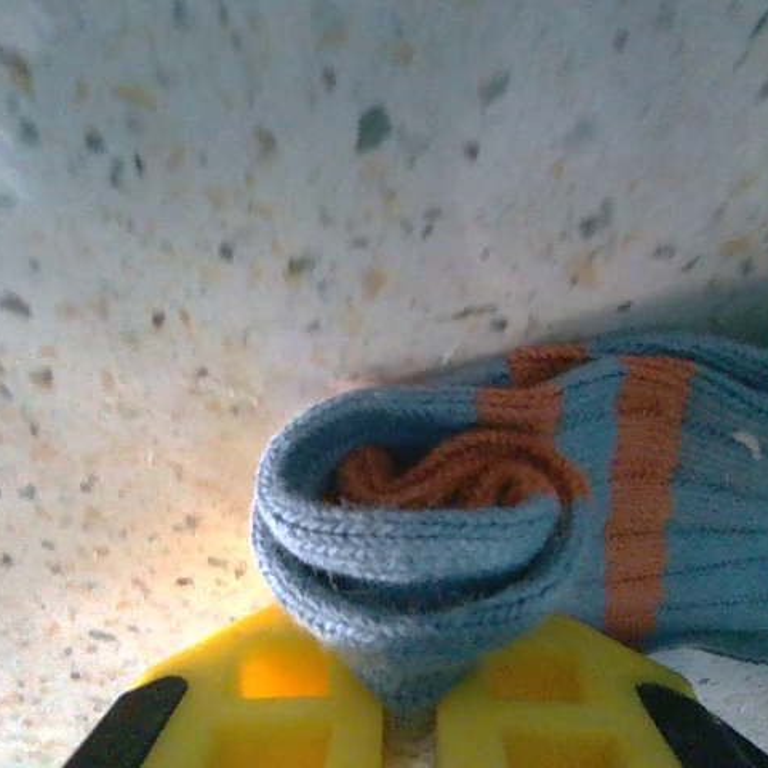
(1) Which way would a fan aimed from the orange cuff at (448, 472) at the blue-grey sock at (720, 480) push the air, right or left as seen by the camera?
Solution: Right
(2) Viewing this image upside down (turned, not mirrored), which side of the orange cuff at (448, 472) is the blue-grey sock at (720, 480) on, left or right?
Solution: Left
